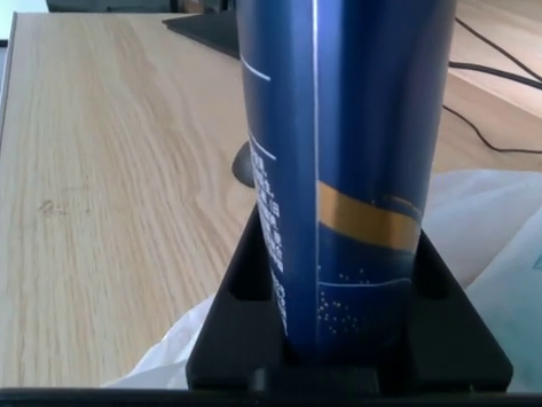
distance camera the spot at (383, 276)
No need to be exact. ~6 centimetres
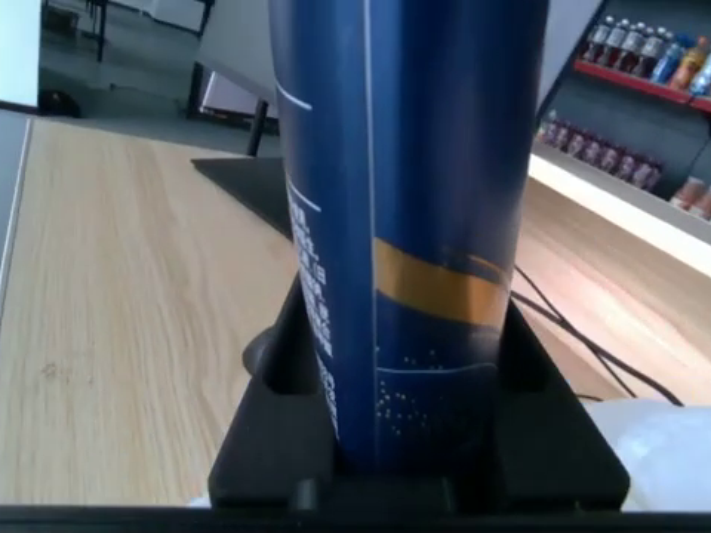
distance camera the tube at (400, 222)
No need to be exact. ~5 centimetres
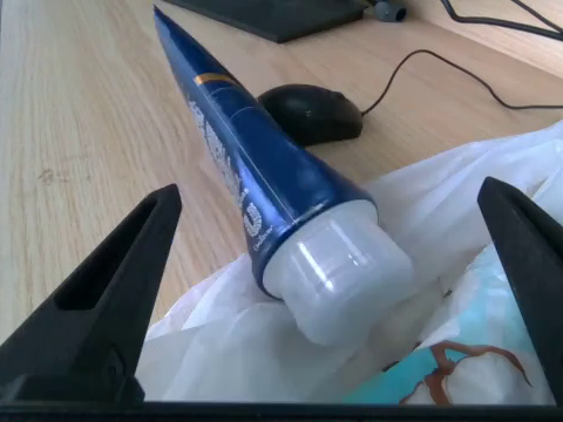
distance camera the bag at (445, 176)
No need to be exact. ~19 centimetres
